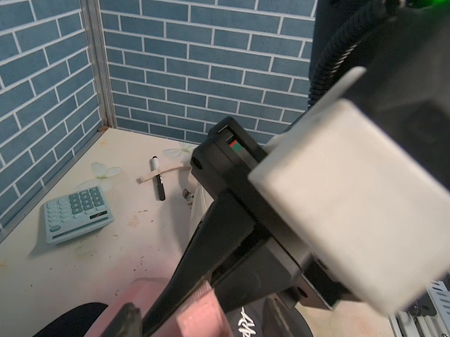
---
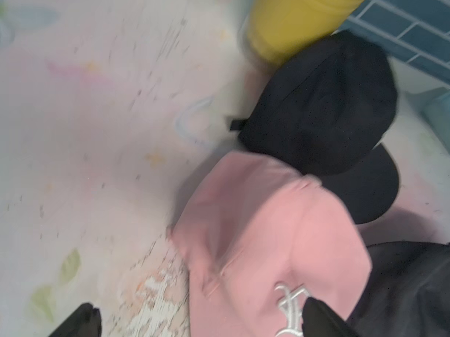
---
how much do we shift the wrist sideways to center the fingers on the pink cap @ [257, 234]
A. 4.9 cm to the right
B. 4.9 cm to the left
A
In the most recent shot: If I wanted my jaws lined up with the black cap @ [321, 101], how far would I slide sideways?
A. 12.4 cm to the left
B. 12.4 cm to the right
B
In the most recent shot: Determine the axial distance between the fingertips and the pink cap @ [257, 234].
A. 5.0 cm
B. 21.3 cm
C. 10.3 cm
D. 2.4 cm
C
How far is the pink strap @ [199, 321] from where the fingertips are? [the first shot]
0.5 cm.
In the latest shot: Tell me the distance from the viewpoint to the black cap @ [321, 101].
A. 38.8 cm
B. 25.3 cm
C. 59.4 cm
B
